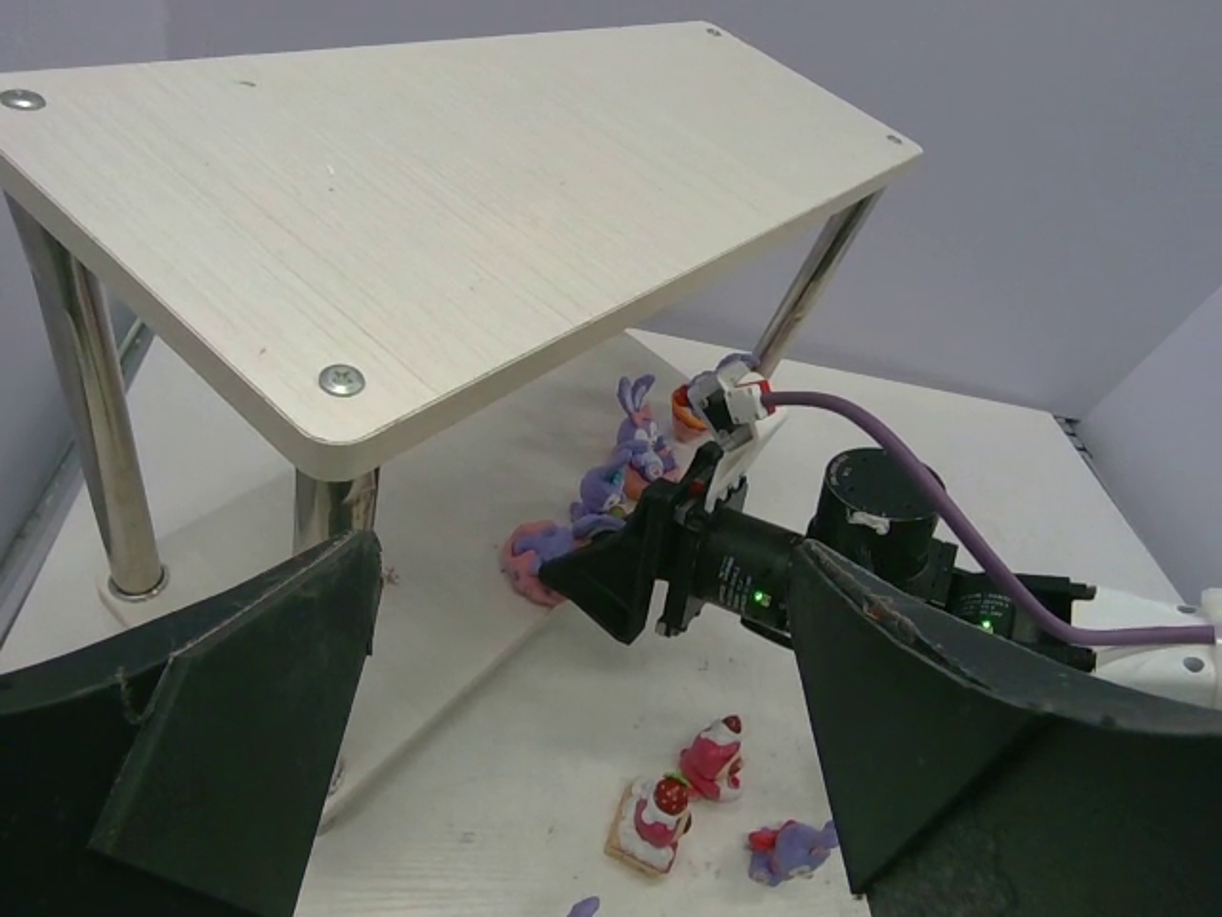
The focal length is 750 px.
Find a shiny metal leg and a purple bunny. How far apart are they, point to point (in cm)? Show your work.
Shiny metal leg: at (329, 507), depth ≈ 22.6 cm
Purple bunny: at (787, 851), depth ≈ 46.9 cm
Difference in the image plane ≈ 30.3 cm
Depth difference = 46.9 - 22.6 = 24.3 cm
Total distance = √(difference in the image plane² + depth difference²) = √(30.3² + 24.3²) = 38.8 cm
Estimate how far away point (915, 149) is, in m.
0.51
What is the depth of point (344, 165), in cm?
27.5
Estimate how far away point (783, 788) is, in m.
0.55
